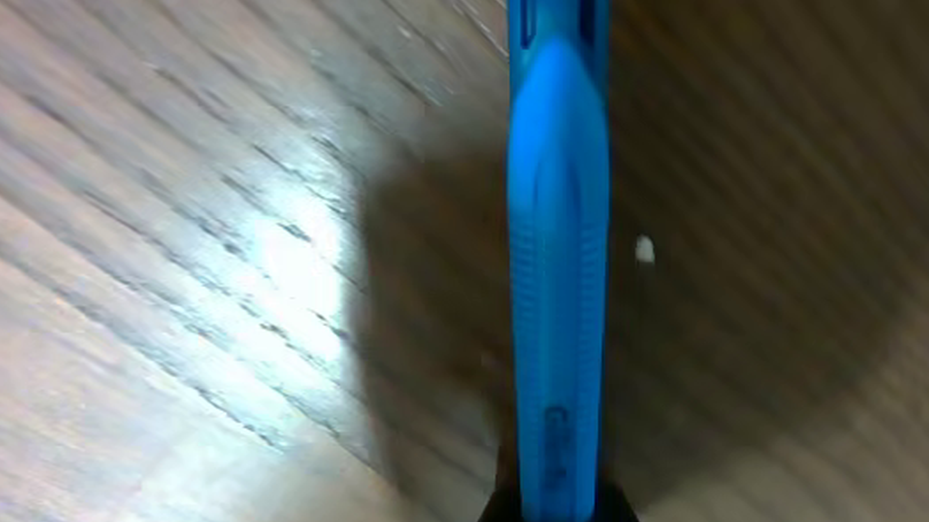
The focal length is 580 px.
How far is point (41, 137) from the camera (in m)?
0.068
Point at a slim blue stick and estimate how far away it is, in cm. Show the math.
Position in the image: (556, 259)
Endpoints: (512, 311), (604, 311)
Span in the image = 604 - 512 = 92 px
Actual span ≈ 1.1 cm
Depth = focal length × actual span / span in the image = 580 × 1.1 / 92 = 6.9 cm
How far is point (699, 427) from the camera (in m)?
0.091
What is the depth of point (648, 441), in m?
0.091
